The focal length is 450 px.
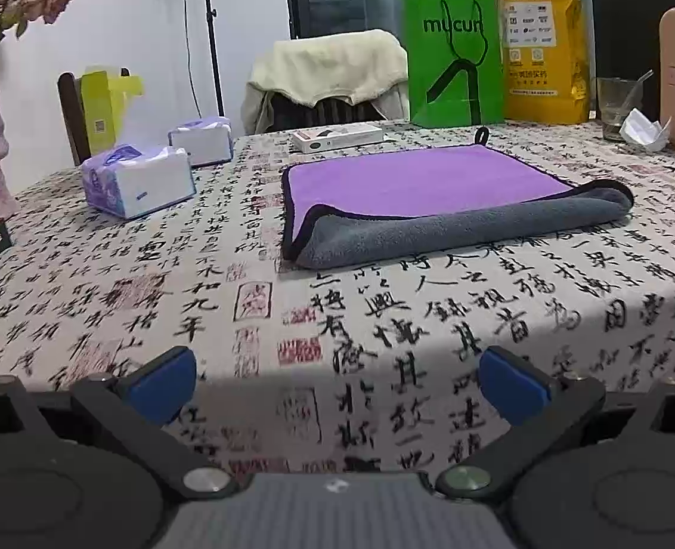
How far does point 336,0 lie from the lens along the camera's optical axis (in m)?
2.01

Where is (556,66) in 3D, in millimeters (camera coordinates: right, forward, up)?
(430, 728, 399)

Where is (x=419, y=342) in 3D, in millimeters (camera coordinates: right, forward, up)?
(41, 219, -34)

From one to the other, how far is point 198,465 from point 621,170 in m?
0.56

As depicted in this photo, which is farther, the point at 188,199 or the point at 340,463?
the point at 188,199

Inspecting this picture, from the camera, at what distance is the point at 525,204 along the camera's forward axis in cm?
32.0

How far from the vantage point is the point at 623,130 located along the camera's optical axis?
0.56 m

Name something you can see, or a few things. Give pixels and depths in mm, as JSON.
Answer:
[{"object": "patterned tablecloth", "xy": [460, 314], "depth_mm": 237}]

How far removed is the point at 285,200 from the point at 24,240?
12.53 inches

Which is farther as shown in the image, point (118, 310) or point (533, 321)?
point (118, 310)

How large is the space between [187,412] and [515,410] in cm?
16.3

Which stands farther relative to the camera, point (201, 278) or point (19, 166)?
point (19, 166)

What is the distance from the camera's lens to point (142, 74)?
1.40m

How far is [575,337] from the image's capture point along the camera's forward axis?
0.732ft

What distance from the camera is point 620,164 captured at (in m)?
0.48

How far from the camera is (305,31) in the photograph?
6.608 ft

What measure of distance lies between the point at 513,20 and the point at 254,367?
2.745 ft

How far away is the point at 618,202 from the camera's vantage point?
319 millimetres
